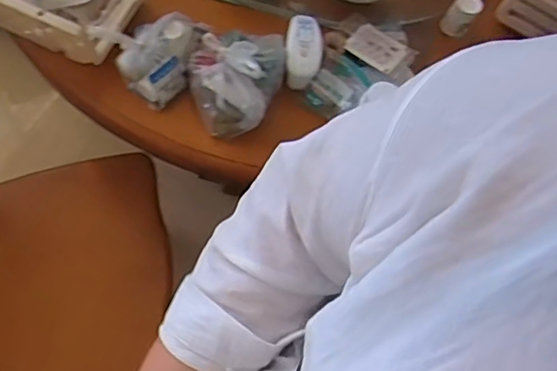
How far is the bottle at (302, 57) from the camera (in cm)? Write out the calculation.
Endpoints: (302, 15), (302, 90)
Real size: about 10.9 cm
Size in pixels = 90 - 15 = 75 px
Focal length: about 560 px
Distance from the camera = focal length * real size / size in pixels = 560 * 10.9 / 75 = 81.4 cm
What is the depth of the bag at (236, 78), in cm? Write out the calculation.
Endpoints: (236, 32), (236, 137)
Real size: about 14.6 cm
Size in pixels = 137 - 32 = 105 px
Distance from the camera = focal length * real size / size in pixels = 560 * 14.6 / 105 = 77.9 cm
